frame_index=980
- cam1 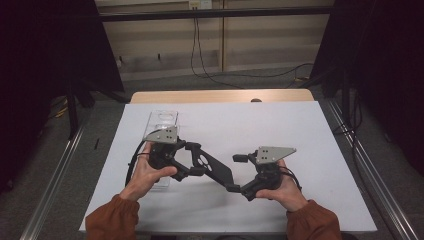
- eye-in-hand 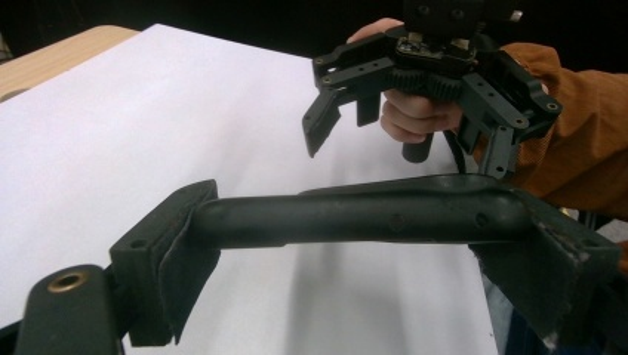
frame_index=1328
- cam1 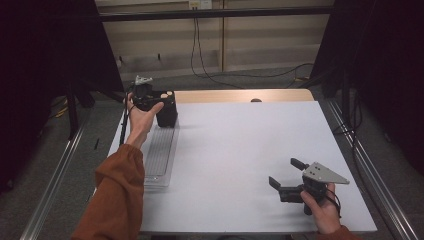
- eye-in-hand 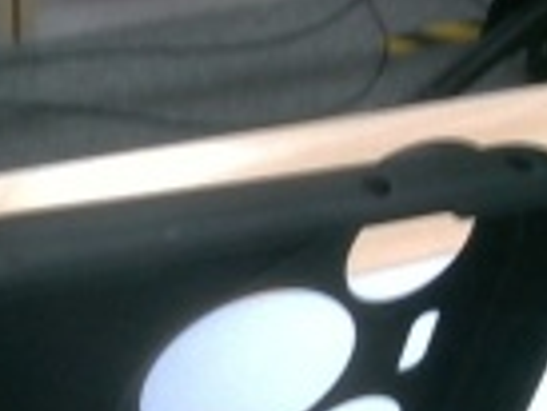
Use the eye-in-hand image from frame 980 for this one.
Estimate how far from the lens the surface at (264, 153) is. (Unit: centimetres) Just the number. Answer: 34.6
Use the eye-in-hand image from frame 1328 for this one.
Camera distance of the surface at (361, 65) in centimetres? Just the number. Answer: 169.7
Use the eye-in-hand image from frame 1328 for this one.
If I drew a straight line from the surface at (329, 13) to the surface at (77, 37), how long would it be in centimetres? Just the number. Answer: 52.3
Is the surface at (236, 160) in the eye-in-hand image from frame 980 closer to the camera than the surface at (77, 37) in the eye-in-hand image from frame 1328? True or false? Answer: true
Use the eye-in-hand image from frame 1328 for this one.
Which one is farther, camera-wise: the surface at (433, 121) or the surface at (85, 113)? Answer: surface at (85, 113)
